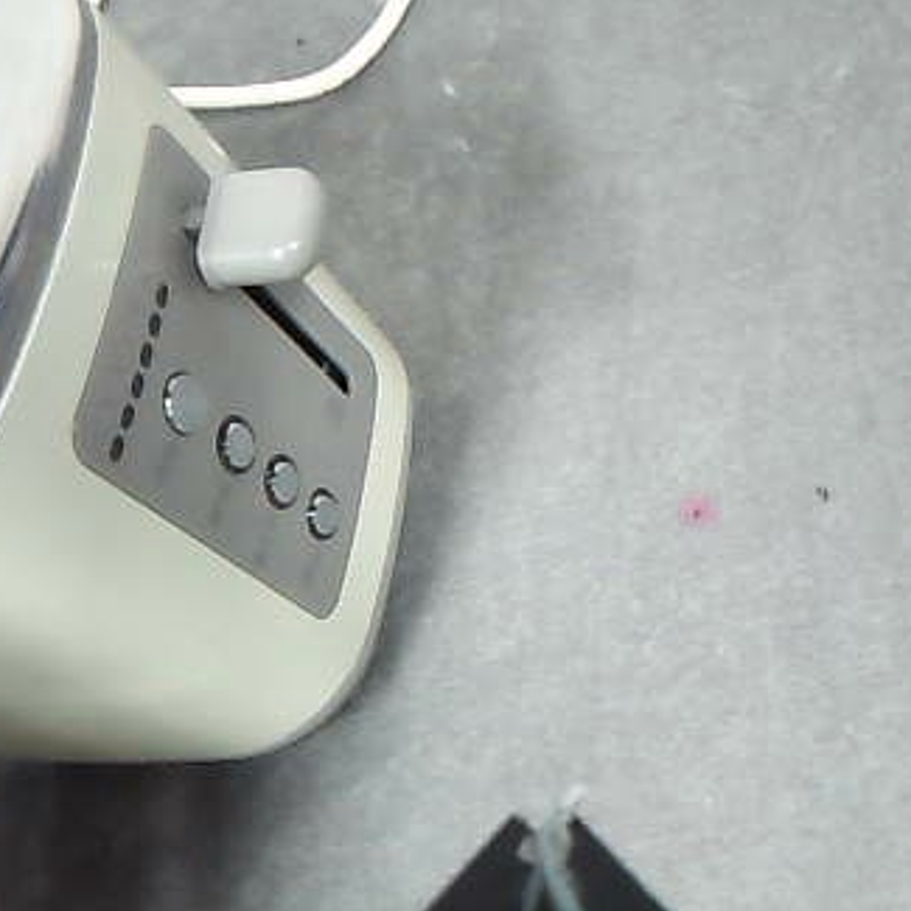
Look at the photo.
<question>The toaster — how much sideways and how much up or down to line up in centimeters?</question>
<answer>10.3 centimeters to the left / 1.5 centimeters up.</answer>
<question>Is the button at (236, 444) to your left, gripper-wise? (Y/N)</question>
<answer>Y.</answer>
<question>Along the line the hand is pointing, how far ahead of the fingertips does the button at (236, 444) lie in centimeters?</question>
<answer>Around 17.9 centimeters.</answer>
